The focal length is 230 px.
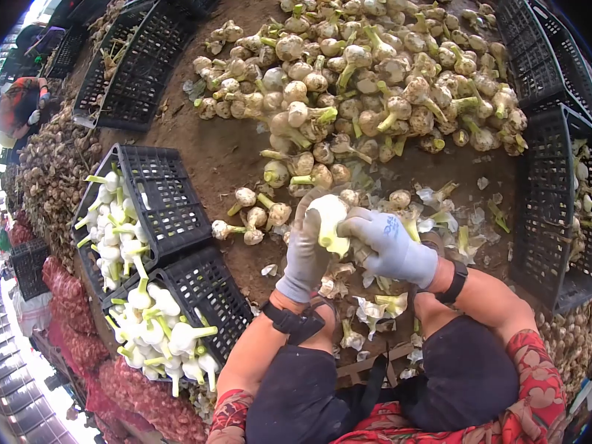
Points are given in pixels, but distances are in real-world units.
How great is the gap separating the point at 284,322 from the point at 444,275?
0.241 meters

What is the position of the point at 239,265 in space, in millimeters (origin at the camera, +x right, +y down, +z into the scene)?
(-157, 119, 613)

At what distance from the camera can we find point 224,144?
1.854ft

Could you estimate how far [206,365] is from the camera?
0.407m

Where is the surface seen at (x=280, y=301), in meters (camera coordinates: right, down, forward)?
(-0.023, 0.118, 0.326)

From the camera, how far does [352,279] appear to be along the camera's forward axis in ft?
1.736

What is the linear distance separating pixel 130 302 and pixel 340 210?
0.485m

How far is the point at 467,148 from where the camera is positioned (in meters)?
0.415

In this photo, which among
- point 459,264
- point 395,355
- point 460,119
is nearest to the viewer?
point 459,264

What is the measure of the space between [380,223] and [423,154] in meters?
0.306

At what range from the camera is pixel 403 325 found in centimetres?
52.1

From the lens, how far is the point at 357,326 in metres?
0.553

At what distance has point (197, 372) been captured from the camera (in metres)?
0.410

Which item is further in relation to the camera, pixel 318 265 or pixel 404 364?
pixel 404 364

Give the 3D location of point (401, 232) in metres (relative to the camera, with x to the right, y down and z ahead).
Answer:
(0.137, 0.012, 0.273)

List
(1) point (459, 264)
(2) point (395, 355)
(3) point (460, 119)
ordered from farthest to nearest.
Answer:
(2) point (395, 355) > (3) point (460, 119) > (1) point (459, 264)

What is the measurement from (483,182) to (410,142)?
0.732 ft

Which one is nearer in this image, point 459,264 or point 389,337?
point 459,264

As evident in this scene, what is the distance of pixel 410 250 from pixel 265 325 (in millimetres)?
232

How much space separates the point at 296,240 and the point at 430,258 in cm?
18.7

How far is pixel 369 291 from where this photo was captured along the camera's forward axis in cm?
52.4

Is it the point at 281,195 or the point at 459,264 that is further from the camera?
the point at 281,195

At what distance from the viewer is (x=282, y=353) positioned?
0.308 m
